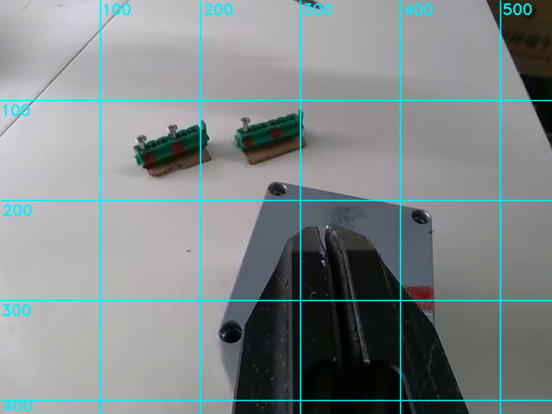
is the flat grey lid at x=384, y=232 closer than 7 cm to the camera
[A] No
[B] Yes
A
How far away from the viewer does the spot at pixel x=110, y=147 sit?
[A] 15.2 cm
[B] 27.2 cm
B
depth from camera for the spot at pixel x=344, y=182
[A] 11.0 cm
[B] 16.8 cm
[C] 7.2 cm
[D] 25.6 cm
D
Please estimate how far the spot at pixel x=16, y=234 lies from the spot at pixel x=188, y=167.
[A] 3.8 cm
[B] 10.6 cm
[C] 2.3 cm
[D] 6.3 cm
B
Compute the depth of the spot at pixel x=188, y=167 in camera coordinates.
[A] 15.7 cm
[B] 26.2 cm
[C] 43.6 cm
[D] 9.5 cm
B
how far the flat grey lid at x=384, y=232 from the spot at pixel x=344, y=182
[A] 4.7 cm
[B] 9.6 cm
B
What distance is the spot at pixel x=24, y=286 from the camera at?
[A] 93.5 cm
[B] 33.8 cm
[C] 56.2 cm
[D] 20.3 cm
D
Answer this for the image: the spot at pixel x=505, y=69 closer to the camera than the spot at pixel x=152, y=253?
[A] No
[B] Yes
A
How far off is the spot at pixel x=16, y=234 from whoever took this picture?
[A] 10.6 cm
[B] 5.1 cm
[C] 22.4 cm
C
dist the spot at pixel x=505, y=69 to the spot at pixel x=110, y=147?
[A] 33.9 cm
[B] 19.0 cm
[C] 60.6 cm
A
